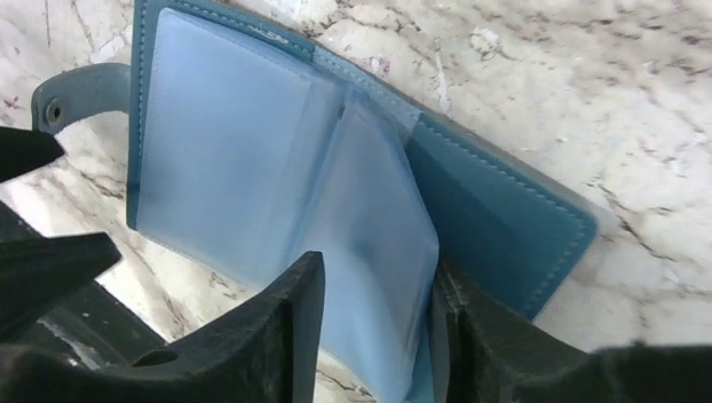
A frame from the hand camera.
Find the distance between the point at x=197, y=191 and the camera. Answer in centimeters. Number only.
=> 18.9
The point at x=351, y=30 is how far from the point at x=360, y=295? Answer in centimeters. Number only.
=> 8.4
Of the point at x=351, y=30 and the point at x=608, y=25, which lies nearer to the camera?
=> point at x=608, y=25
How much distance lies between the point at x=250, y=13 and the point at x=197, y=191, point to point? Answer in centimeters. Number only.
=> 6.7
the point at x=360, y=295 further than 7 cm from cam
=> yep
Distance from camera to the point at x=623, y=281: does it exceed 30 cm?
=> nope
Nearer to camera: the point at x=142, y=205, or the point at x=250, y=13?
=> point at x=250, y=13
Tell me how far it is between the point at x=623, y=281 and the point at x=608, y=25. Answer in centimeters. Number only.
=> 7.0
